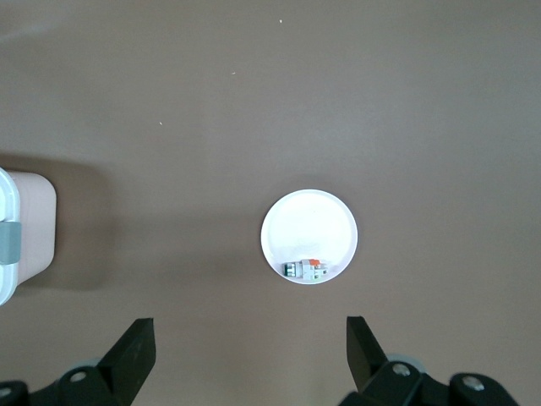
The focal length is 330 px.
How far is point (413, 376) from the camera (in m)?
0.100
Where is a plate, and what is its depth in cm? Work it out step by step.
Pixel: (308, 224)
Edges: (261, 236), (357, 236)
Apparent size = 357 - 261 = 96 px
True size ~ 18.4 cm
Distance from the camera = focal length * true size / apparent size = 330 * 18.4 / 96 = 63.2 cm
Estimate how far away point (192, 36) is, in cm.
60.7
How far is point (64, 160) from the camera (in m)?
0.633
